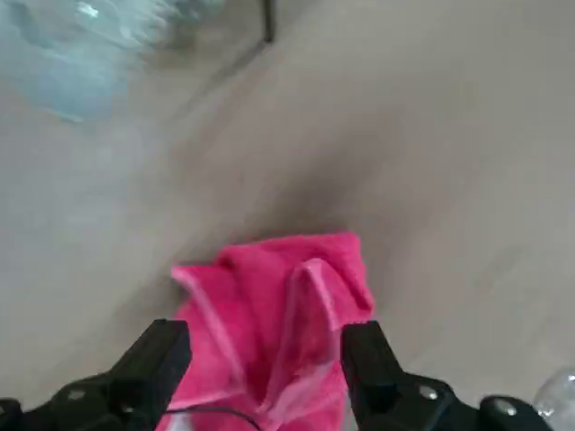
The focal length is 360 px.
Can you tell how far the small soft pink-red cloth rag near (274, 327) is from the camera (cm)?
About 20cm
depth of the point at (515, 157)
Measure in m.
About 0.24m
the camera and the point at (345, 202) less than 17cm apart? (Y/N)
N
